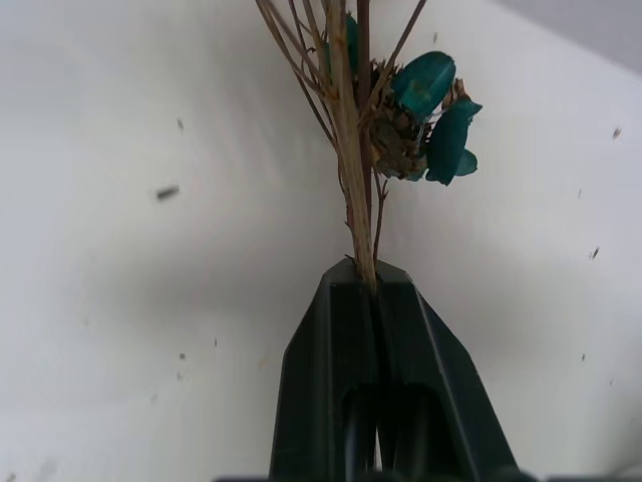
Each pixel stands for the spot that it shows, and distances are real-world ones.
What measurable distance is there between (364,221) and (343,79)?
32mm

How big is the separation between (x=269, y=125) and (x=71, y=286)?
71 millimetres

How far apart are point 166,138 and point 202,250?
34 millimetres

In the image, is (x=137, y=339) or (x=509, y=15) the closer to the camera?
(x=137, y=339)

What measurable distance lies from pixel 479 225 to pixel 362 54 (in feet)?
0.236

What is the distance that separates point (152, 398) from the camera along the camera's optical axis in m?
0.106

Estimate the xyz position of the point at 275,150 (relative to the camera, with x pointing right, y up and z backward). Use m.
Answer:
(-0.014, 0.028, -0.120)

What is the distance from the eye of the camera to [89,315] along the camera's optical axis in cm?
10.4

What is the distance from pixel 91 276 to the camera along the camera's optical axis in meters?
0.105

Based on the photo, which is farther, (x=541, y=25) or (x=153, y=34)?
(x=541, y=25)

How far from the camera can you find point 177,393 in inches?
4.23

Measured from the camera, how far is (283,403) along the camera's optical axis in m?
0.062

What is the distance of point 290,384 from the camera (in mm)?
64

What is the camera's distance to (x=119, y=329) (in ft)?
0.347

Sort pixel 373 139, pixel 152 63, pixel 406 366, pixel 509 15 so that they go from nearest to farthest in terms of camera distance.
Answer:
pixel 406 366
pixel 373 139
pixel 152 63
pixel 509 15

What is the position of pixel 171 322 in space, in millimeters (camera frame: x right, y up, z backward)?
(-41, -22, -109)

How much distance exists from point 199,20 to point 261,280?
0.080 meters

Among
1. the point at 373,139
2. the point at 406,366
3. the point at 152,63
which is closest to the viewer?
the point at 406,366

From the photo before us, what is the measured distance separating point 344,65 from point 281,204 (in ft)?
0.150

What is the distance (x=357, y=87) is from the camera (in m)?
0.090

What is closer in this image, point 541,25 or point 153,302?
point 153,302

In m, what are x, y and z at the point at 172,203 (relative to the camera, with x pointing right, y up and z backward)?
(-0.042, 0.011, -0.113)

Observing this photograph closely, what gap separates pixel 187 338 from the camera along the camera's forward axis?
110 mm
